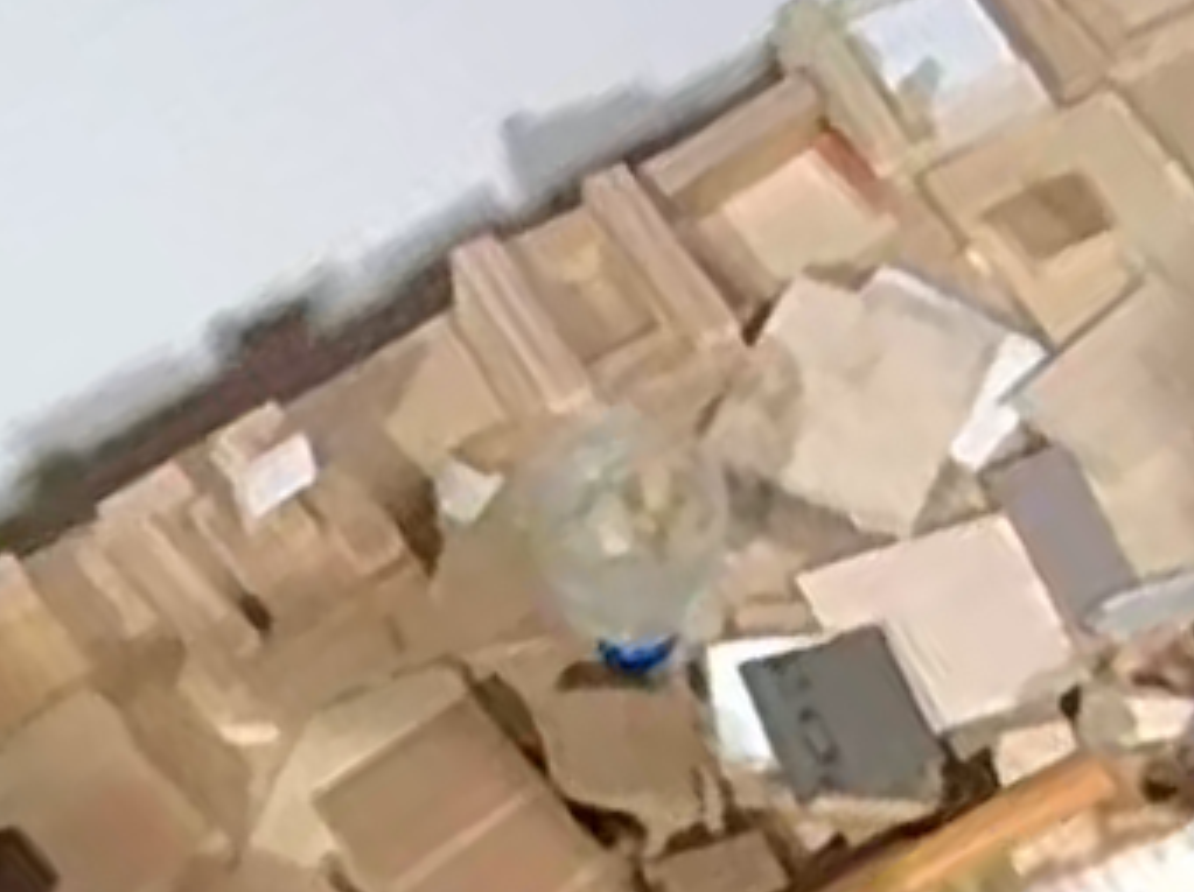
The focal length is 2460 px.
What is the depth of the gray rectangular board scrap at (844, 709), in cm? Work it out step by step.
Edges: (849, 629), (917, 814)
Physical size ≈ 6.8 cm
Size in the image = √((917 - 849)² + (814 - 629)²) = 197 px
Depth = focal length · physical size / size in the image = 2460 · 6.8 / 197 = 84.9 cm
